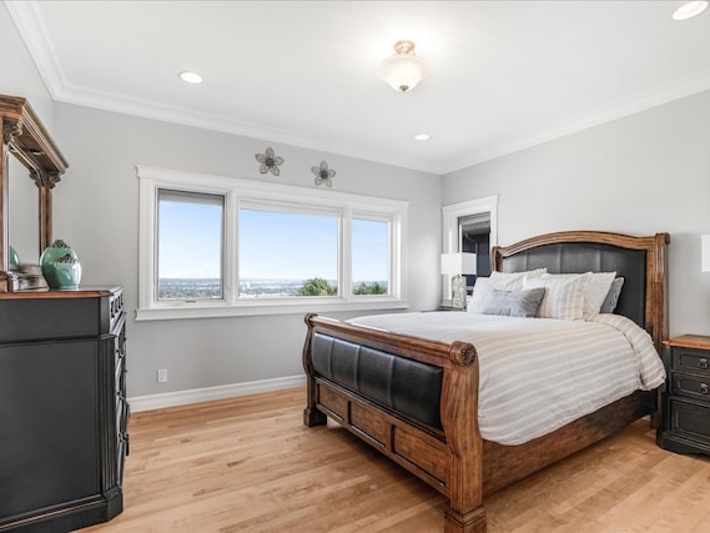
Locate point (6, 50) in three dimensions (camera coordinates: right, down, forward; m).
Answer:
(-1.87, -1.16, 2.15)

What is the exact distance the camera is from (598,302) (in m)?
3.05

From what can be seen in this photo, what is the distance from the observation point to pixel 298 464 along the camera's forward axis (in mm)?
2414

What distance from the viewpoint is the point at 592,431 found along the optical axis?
2.39 m

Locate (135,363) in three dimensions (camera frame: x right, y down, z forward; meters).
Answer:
(-1.88, 0.84, 3.40)

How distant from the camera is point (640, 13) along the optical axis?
2.14 meters

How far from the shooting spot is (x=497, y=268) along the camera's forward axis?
4.29 m

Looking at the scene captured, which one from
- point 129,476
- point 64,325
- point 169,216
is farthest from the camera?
point 169,216

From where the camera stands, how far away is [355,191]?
14.9ft

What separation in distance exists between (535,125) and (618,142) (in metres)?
0.74

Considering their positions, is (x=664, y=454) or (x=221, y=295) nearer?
(x=664, y=454)

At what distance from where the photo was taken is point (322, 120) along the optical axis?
375cm

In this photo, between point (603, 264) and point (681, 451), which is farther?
point (603, 264)

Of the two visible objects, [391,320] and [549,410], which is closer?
[549,410]

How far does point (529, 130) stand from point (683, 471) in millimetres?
3059

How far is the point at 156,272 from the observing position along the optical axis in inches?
142

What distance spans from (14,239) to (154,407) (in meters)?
1.89

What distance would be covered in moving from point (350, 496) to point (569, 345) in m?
1.51

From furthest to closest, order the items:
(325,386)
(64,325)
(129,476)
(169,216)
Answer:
(169,216)
(325,386)
(129,476)
(64,325)

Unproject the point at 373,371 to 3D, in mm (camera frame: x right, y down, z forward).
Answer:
(113, 616, 2293)

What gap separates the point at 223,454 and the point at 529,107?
365cm

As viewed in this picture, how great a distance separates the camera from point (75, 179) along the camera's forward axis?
3.23 m

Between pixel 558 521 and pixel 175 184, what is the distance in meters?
3.71
